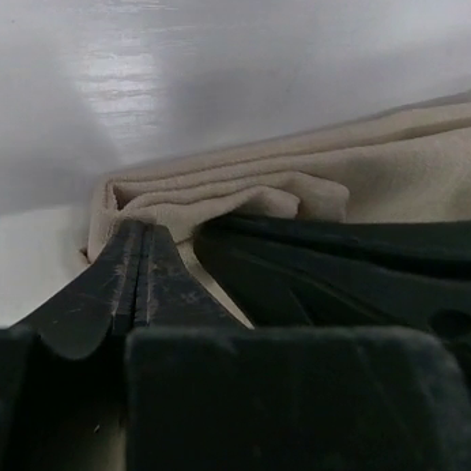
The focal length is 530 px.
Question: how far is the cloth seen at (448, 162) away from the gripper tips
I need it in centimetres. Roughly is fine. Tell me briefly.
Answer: 11 cm in a straight line.

